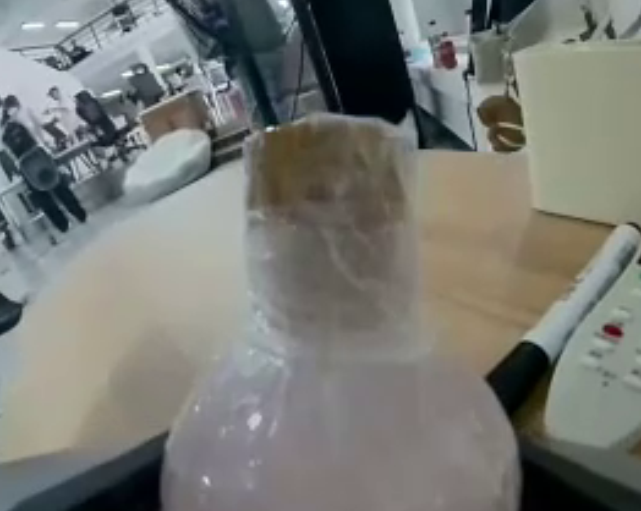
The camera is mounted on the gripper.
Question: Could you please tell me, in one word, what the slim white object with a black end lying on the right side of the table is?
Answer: Marker

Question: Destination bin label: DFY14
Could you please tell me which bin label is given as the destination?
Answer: The destination bin label is DFY14.

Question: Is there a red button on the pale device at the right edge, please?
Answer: Yes, there is.

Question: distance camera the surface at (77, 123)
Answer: 4.331 metres

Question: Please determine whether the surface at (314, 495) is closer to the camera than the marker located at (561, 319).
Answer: yes

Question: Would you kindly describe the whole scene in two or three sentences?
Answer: A rounded object with a narrower neck, covered in clear plastic wrap, stands in the foreground at a light wooden table. To the right are a black-and-white pen-like item, a pale device with buttons, and a cream-coloured container. The background is a bright, busy indoor workspace with people and furniture.

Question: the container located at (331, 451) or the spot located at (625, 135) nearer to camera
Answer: the container

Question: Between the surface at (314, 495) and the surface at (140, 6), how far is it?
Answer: 5.204 metres

